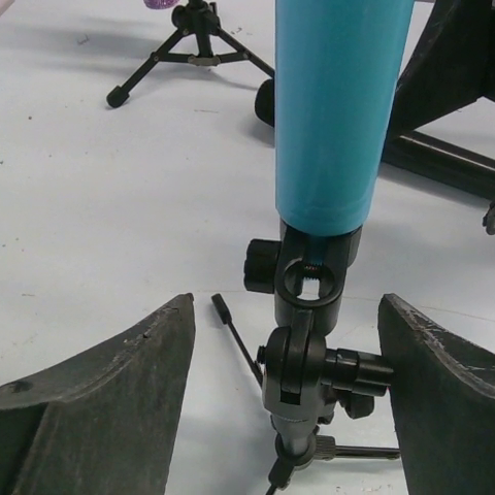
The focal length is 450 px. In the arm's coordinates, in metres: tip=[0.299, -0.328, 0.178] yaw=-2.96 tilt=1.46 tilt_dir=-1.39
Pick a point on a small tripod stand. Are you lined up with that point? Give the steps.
Small tripod stand: pixel (195, 20)
Going straight down, the gripper lands at: (286, 304)
Error right in the image: about -0.096 m
Error up in the image: about 0.364 m
Image right, in the arm's axes = (cos(yaw), sin(yaw)) = (cos(-2.96), sin(-2.96)) = (-0.984, -0.181)
Image up, in the arm's axes = (-sin(yaw), cos(yaw)) = (0.181, -0.984)
Move = error right * image right + error up * image up = -0.096 * (-0.984, -0.181) + 0.364 * (0.181, -0.984) = (0.160, -0.341) m
Target = tip + move = (0.299, -0.328) + (0.160, -0.341) = (0.459, -0.669) m
Distance to move = sqrt(0.160^2 + (-0.341)^2) = 0.377 m
Lined up (within 0.02 m)? 0.377 >= 0.02, so no
